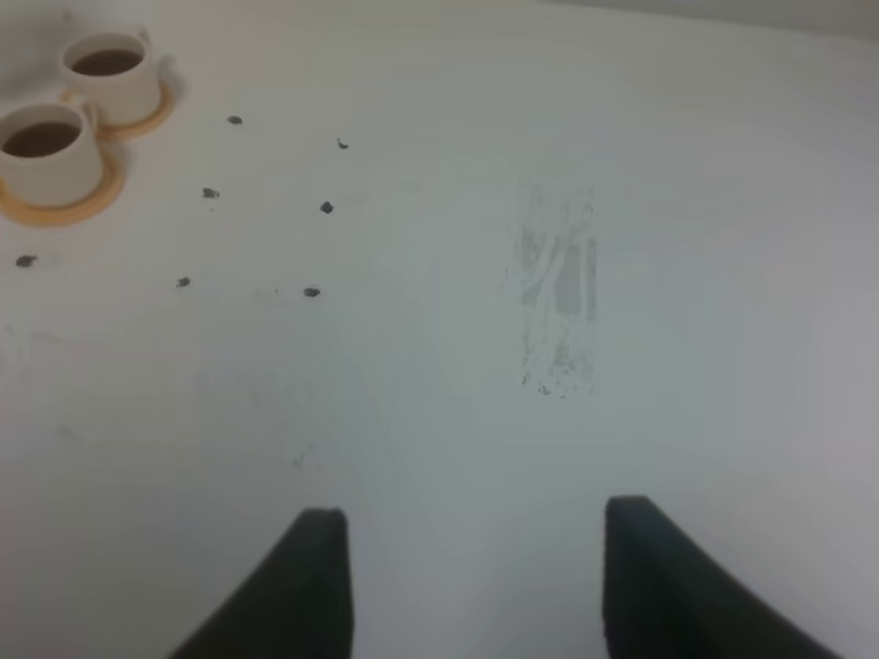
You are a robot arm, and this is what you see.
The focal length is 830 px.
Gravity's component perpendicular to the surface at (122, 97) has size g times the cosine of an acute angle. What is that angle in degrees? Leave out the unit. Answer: 88
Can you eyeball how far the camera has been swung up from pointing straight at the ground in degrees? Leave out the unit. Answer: 39
